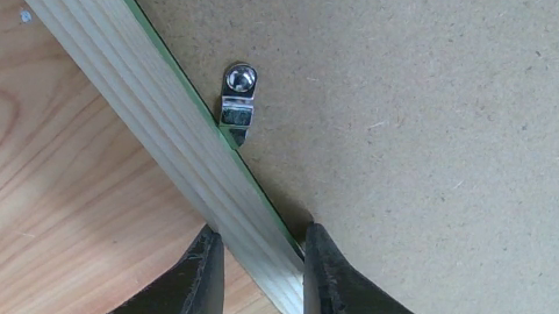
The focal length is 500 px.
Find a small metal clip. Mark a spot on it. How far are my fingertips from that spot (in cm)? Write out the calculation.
Where the fingertips would meet: pixel (264, 232), depth: about 14.9 cm
Small metal clip: pixel (241, 75), depth: about 12.3 cm
Ahead = object depth - fingertip depth = 12.3 - 14.9 = -2.6 cm
Right of the fingertips: about -0.6 cm
Down from the fingertips: about -4.1 cm
Total distance = sqrt(ahead^2 + right^2 + down^2) = sqrt((-2.6)^2 + (-0.6)^2 + (-4.1)^2) = 4.9 cm
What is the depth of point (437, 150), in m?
0.144
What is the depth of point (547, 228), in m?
0.170
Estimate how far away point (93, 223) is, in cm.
14.5
